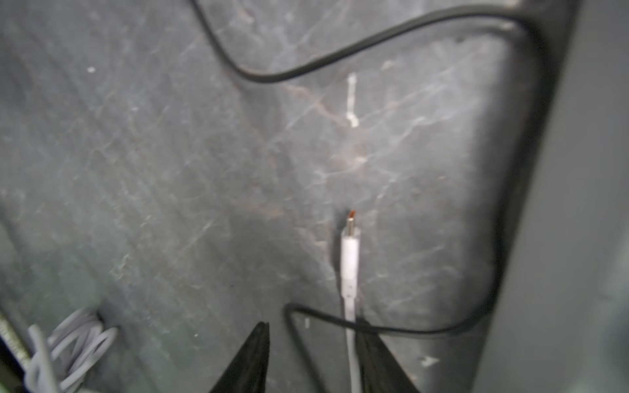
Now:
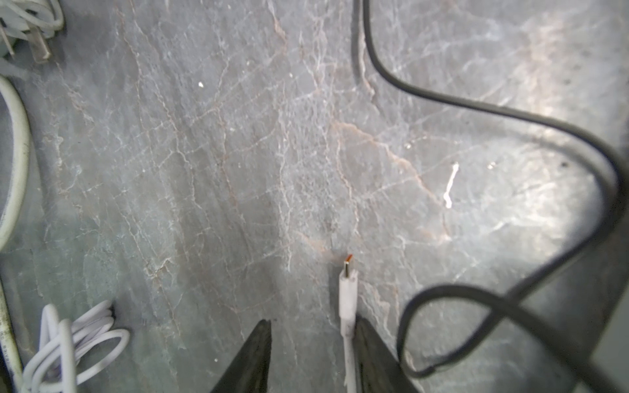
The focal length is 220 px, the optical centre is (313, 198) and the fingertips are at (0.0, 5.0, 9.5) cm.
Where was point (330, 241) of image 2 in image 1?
[257, 196]
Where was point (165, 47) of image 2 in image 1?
[44, 39]
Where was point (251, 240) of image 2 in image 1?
[188, 217]
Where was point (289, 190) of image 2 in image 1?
[205, 156]
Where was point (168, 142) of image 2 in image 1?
[85, 141]
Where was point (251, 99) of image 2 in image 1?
[141, 69]
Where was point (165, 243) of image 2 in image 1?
[118, 242]
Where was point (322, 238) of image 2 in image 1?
[248, 196]
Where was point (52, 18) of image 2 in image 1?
out of view
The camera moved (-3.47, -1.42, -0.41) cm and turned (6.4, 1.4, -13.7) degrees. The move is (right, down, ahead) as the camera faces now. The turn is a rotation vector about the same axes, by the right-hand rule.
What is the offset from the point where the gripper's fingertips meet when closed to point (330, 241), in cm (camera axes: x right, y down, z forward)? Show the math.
Same point in image 1: (257, 196)
Lens distortion: small
Corrected for the turn = (257, 196) rotated by (-6.4, -1.4, 13.7) degrees = (250, 206)
Disparity in x = 250 - 330 = -80 px
Pixels from centre = 250 - 313 = -63 px
Depth = (focal length * move right - pixels from centre * move ahead) / disparity = (220 * (-3.47) - (-63) * (-0.41)) / (-80) = (-763.4 - 25.83) / (-80) = -789.23 / (-80) = 9.9 cm
Right of the camera = (x - centre x) * depth / focal length = (330 - 313) * 9.9 / 220 = 0.8 cm
Down from the camera = (y - centre y) * depth / focal length = (241 - 198) * 9.9 / 220 = 1.9 cm
From the fingertips = (right, down, depth) - fingertips = (0.8, 1.9, 9.9) - (0.0, 5.0, 9.5) = (0.8, -3.1, 0.4) cm
Between the fingers? no
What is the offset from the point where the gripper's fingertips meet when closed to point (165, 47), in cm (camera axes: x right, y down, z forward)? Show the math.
Same point in image 1: (44, 39)
Lens distortion: small
Corrected for the turn = (44, 39) rotated by (-6.4, -1.4, 13.7) degrees = (94, 16)
Disparity in x = 94 - 165 = -71 px
Pixels from centre = 94 - 313 = -219 px
Depth = (focal length * move right - pixels from centre * move ahead) / disparity = (220 * (-3.47) - (-219) * (-0.41)) / (-71) = (-763.4 - 89.79) / (-71) = -853.19 / (-71) = 12.0 cm
Right of the camera ≈ -8.0 cm
Down from the camera ≈ -7.7 cm
From the fingertips = (right, down, depth) - fingertips = (-8.0, -7.7, 12.0) - (0.0, 5.0, 9.5) = (-8.0, -12.7, 2.5) cm
Between the fingers? no
